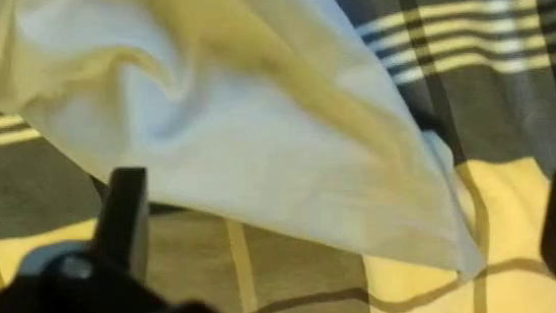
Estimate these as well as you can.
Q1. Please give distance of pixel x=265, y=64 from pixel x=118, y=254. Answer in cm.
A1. 26.7cm

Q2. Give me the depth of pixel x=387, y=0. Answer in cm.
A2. 41.2cm

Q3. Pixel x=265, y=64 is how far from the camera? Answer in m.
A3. 0.383m

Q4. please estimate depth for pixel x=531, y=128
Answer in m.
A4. 0.417m

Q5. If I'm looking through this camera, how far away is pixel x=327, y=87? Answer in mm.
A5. 378mm

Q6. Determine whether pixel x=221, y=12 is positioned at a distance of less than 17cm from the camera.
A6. no

